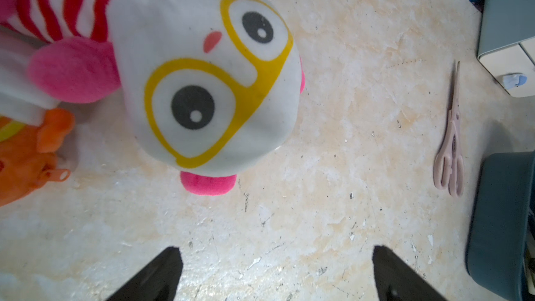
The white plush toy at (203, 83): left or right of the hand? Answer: left
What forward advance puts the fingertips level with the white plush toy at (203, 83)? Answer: 41 mm
